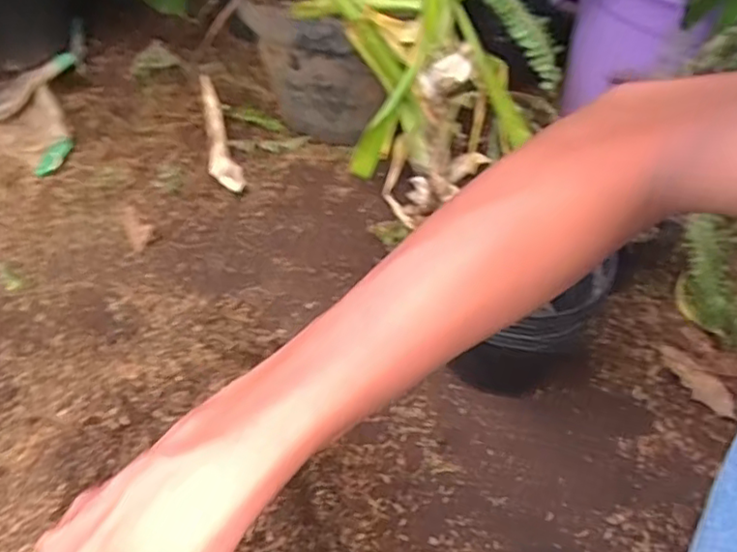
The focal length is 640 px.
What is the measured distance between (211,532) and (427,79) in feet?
2.145

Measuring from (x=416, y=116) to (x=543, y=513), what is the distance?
49.5cm

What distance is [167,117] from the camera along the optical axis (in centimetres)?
101.9

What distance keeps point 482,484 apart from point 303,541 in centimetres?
21.1

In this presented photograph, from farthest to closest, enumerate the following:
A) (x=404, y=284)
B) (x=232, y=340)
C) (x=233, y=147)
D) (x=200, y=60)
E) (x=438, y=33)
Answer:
(x=200, y=60) → (x=233, y=147) → (x=438, y=33) → (x=232, y=340) → (x=404, y=284)

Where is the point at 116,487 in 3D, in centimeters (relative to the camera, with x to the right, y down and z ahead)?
(-10.0, 8.4, 25.1)

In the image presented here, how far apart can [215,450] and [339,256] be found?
607 mm

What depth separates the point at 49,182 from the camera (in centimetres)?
91.1

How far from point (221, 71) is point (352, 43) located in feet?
1.301

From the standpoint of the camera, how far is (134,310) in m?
0.755

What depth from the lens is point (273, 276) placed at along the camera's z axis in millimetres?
812

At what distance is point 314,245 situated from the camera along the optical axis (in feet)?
2.825

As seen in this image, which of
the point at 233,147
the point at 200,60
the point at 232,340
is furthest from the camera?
the point at 200,60

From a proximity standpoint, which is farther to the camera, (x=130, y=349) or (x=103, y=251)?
(x=103, y=251)

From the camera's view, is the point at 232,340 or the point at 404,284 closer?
the point at 404,284

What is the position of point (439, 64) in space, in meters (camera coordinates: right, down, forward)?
(0.086, -0.257, 0.789)

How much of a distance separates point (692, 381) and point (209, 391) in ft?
1.734

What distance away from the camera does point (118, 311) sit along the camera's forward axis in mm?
758

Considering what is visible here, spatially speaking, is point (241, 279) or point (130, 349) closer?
point (130, 349)

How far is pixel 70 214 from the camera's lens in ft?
2.873

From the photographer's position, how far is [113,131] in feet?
3.298

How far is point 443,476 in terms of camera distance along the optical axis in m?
0.651

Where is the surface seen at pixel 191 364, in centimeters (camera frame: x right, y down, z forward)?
(-17.0, 8.5, 61.1)
